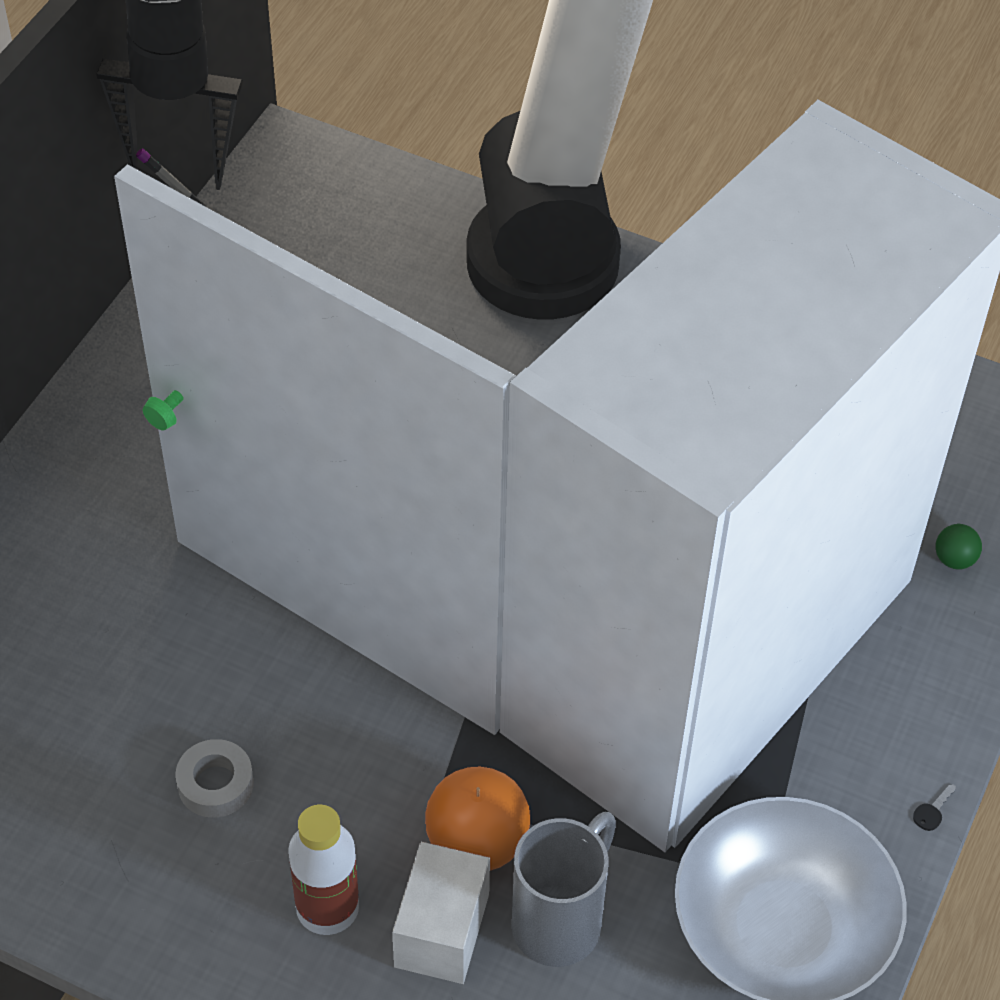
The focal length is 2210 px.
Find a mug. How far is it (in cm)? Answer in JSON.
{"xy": [561, 873], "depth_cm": 166.6}
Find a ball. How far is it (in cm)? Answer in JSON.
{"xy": [958, 546], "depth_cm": 184.2}
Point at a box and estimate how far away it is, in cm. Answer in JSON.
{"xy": [441, 912], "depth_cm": 160.6}
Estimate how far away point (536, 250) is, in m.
1.97
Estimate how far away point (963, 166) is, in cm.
341.8
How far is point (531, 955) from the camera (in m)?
1.65
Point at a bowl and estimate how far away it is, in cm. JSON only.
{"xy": [790, 901], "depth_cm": 167.7}
